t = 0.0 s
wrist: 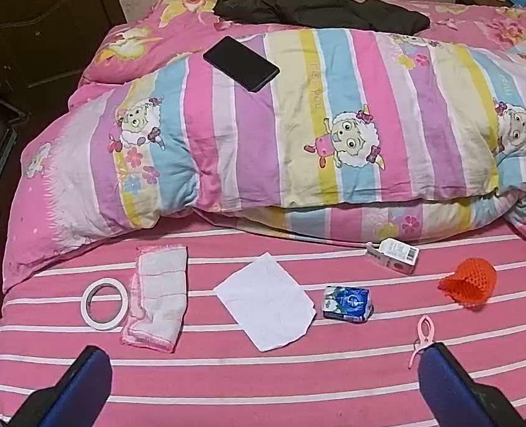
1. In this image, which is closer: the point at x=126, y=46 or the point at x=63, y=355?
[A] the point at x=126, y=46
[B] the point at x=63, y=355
B
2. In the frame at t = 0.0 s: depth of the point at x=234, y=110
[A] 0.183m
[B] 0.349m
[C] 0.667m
C
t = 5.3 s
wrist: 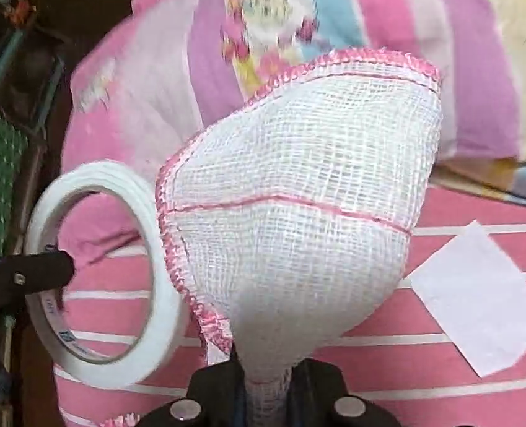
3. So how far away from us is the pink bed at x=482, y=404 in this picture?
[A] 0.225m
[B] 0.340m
B
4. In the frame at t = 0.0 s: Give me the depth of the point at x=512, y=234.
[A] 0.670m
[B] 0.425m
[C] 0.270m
A
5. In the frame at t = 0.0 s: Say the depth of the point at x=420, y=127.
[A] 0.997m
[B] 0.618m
B
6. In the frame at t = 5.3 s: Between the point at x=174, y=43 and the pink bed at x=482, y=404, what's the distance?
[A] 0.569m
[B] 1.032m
A
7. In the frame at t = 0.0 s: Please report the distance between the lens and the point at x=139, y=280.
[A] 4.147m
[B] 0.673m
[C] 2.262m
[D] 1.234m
B
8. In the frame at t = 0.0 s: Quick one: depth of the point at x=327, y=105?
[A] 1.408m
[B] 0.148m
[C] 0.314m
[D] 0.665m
D
